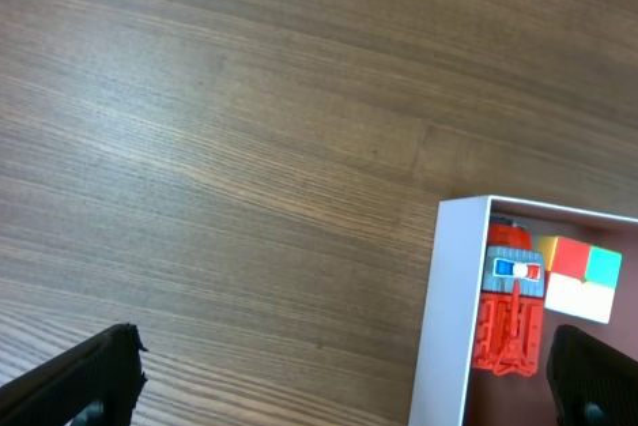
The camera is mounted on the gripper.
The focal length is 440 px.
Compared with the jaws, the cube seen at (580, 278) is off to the right.
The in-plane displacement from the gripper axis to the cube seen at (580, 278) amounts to 158 millimetres right and 113 millimetres down.
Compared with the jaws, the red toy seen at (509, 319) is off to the right.
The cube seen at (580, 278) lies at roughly 299 millimetres from the camera.
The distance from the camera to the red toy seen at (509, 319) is 270 millimetres.
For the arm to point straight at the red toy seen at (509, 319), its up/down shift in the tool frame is 117 millimetres down.
